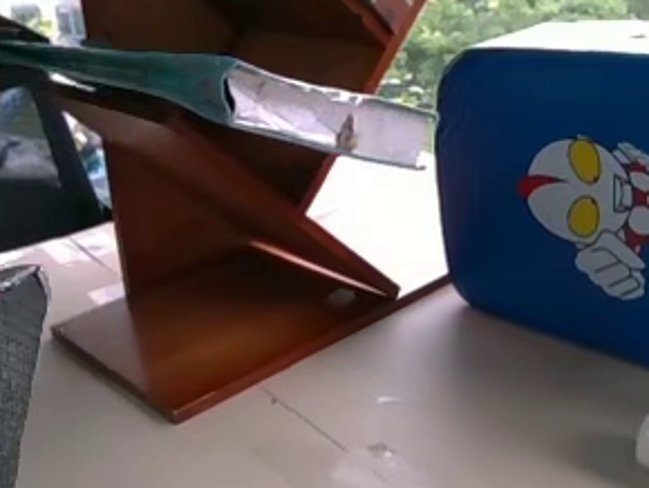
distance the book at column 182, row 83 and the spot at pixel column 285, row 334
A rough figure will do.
Around 22 cm.

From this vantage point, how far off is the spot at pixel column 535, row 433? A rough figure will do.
Around 46 cm.

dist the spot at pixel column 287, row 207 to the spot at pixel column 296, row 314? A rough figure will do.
Around 10 cm.

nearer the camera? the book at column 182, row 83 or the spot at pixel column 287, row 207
The book at column 182, row 83.

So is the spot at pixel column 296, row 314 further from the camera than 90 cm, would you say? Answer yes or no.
No.

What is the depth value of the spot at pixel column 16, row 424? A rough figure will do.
Around 9 cm.

